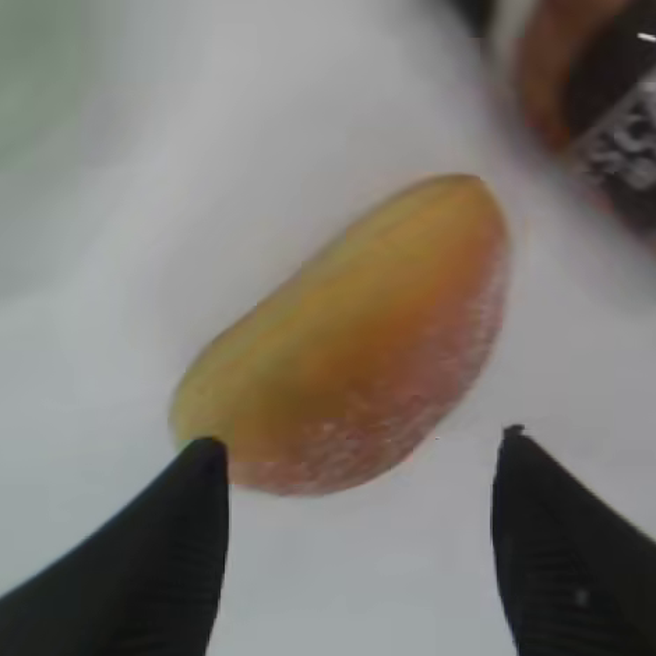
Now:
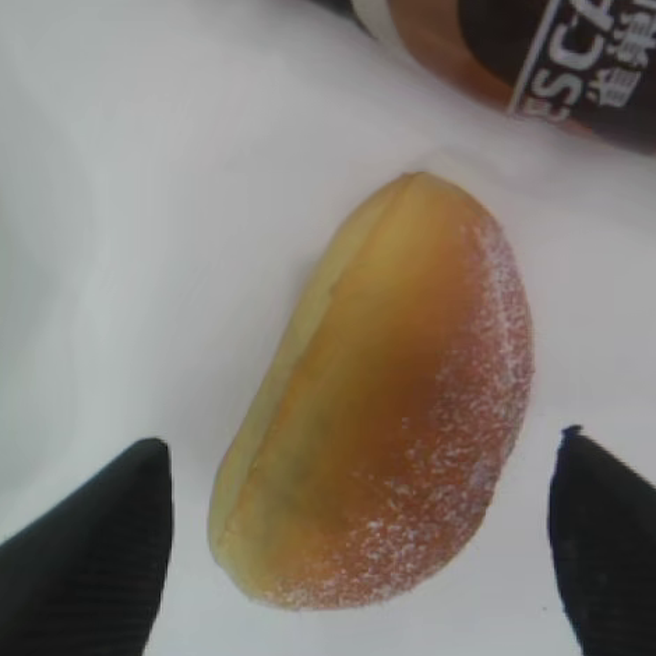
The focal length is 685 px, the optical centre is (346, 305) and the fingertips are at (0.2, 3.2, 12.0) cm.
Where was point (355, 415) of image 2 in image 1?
[351, 336]
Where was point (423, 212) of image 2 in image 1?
[468, 207]
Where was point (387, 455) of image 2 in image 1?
[361, 376]
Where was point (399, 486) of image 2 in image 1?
[360, 403]
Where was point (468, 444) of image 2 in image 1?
[425, 391]
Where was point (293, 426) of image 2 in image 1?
[297, 328]
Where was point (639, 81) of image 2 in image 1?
out of view
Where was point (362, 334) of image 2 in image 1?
[383, 277]
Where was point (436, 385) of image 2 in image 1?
[421, 337]
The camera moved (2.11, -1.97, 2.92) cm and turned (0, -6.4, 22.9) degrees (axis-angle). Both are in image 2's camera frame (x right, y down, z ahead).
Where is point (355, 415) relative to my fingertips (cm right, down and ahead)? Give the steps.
Match in image 1: (351, 336)
Lens distortion: small
Corrected for the turn = (351, 336) rotated by (0, 6.4, -22.9) degrees = (438, 317)
Disparity in y = 317 - 415 = -98 px
Pixels from centre = 317 - 305 = 12 px
Depth = (focal length * move down - pixels from centre * move ahead) / disparity = (685 * (-1.97) - 12 * 2.92) / (-98) = (-1349.45 - 35.04) / (-98) = -1384.49 / (-98) = 14.1 cm
Right of the camera = (x - centre x) * depth / focal length = (355 - 346) * 14.1 / 685 = 0.2 cm
Down from the camera = (y - centre y) * depth / focal length = (415 - 305) * 14.1 / 685 = 2.3 cm
Offset = (right, down, depth) - fingertips = (0.2, 2.3, 14.1) - (0.2, 3.2, 12.0) = (0.0, -0.9, 2.1) cm
Between the fingers? no
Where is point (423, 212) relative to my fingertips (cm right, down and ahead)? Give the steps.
Match in image 1: (468, 207)
Lens distortion: small
Corrected for the turn = (468, 207) rotated by (0, 6.4, -22.9) degrees = (497, 149)
Disparity in x = 497 - 423 = 74 px
Pixels from centre = 497 - 346 = 151 px
Depth = (focal length * move right - pixels from centre * move ahead) / disparity = (685 * 2.11 - 151 * 2.92) / 74 = (1445.35 - 440.92) / 74 = 1004.43 / 74 = 13.6 cm
Right of the camera = (x - centre x) * depth / focal length = (423 - 346) * 13.6 / 685 = 1.5 cm
Down from the camera = (y - centre y) * depth / focal length = (212 - 305) * 13.6 / 685 = -1.8 cm
Offset = (right, down, depth) - fingertips = (1.5, -1.8, 13.6) - (0.2, 3.2, 12.0) = (1.3, -5.0, 1.6) cm
Between the fingers? no
